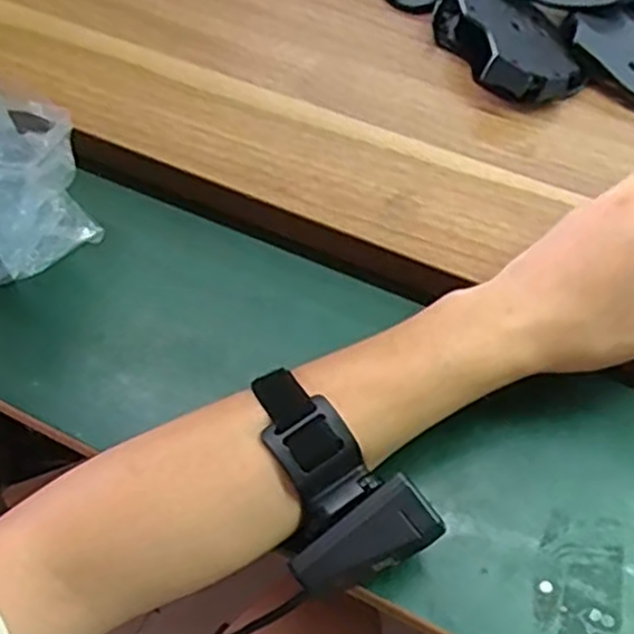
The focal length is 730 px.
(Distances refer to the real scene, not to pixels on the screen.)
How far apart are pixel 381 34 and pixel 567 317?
307 mm

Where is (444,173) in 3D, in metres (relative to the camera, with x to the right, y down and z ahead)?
(0.079, -0.087, 0.476)

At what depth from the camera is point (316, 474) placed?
12.92 inches

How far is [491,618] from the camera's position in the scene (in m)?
0.34

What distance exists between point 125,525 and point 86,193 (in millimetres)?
238

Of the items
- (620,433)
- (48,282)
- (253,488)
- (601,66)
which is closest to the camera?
(253,488)

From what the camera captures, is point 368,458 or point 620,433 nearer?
point 368,458

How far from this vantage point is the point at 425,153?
0.49 m

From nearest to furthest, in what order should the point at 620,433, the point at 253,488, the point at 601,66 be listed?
the point at 253,488, the point at 620,433, the point at 601,66

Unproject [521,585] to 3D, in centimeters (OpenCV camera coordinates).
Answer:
(10.1, 13.2, 34.9)

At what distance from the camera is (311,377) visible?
13.77 inches

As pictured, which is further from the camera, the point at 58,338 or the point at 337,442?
the point at 58,338

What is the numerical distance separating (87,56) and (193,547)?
1.236 ft

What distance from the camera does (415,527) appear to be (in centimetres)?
32.4

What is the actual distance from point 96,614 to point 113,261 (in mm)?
232

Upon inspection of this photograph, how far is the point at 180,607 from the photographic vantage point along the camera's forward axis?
1.01 m

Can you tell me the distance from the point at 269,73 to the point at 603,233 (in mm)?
273

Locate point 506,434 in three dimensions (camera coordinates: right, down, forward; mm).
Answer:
(104, 66, 401)

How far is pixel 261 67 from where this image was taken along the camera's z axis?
1.754ft

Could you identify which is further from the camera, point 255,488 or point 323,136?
point 323,136

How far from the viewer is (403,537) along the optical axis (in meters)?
0.32

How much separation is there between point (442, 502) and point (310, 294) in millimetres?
155

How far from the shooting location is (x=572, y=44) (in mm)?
533
